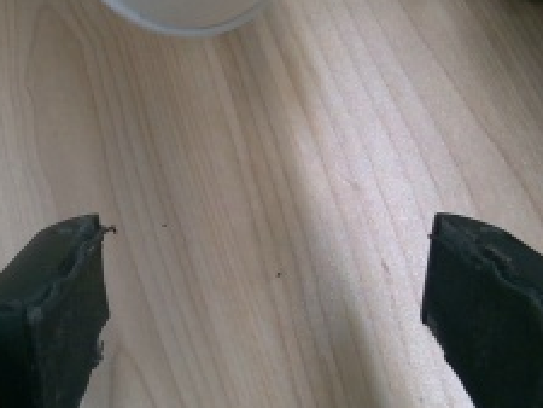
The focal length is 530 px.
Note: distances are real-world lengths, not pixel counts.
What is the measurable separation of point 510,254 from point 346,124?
0.298 feet

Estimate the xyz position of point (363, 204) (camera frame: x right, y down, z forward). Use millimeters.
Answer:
(27, 0, 159)

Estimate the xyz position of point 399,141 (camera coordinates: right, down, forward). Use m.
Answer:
(0.039, -0.019, 0.165)

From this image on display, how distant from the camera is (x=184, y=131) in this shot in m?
0.169

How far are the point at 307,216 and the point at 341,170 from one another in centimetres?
1.8

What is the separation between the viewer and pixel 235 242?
0.157 meters

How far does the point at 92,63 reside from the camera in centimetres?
18.0

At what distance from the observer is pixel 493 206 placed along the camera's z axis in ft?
0.516

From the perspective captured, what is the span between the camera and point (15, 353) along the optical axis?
0.064 meters

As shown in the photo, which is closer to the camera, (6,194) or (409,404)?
(409,404)

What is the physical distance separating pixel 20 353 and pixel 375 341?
0.341 ft

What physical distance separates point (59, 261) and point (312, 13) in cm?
13.6

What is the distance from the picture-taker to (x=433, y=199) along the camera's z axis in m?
0.159

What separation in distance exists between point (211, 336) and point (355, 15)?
0.377 ft

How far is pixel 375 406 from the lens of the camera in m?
0.141

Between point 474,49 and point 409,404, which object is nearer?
point 409,404

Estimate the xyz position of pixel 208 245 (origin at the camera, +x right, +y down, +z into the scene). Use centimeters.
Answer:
(-1.9, 1.2, 15.7)

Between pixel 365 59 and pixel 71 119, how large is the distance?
99 millimetres

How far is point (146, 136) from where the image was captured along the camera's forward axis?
170 millimetres

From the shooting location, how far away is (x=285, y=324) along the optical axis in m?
0.148

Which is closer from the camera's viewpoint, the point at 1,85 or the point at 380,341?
the point at 380,341
